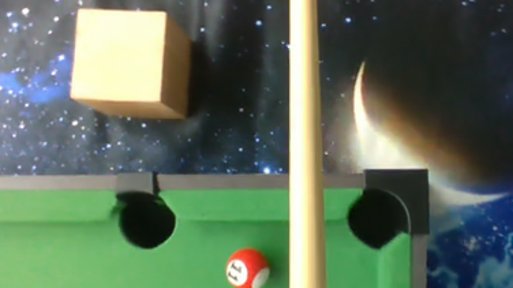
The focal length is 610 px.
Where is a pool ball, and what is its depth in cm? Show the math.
Pixel: (247, 269)
Endpoints: (225, 269), (269, 269)
Size in the image = 269 - 225 = 44 px
Actual size: about 2.5 cm
Distance from the camera = focal length * actual size / size in the image = 610 * 2.5 / 44 = 34.7 cm
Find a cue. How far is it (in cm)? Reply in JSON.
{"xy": [307, 266], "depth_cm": 17.2}
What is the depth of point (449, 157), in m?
0.427
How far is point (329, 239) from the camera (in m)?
0.372
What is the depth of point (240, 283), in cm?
35.3
